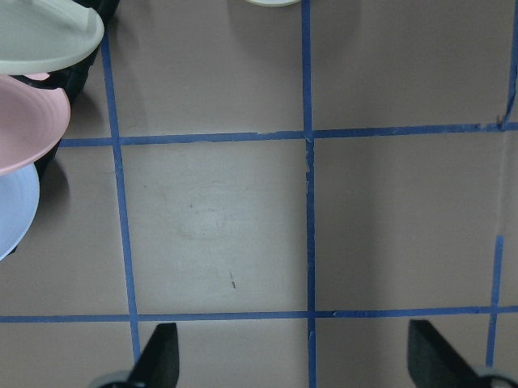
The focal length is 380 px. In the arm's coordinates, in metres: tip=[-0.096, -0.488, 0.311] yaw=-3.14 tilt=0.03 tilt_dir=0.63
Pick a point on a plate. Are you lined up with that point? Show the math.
Plate: at (19, 185)
Going straight down, the gripper lands at: (278, 207)
Gap right in the picture ≈ -0.313 m
Gap up in the picture ≈ 0.038 m
Picture right, in the arm's axes = (cos(yaw), sin(yaw)) = (cos(-3.14), sin(-3.14)) = (-1.000, -0.002)
Picture up, in the arm's axes = (-sin(yaw), cos(yaw)) = (0.002, -1.000)
Move = gap right × picture right + gap up × picture up = -0.313 × (-1.000, -0.002) + 0.038 × (0.002, -1.000) = (0.313, -0.037) m
Target = tip + move = (-0.096, -0.488) + (0.313, -0.037) = (0.217, -0.525) m
Distance to move = √(0.313² + (-0.037)²) = 0.315 m
Lined up (within 0.02 m)? 0.315 ≥ 0.02, so no
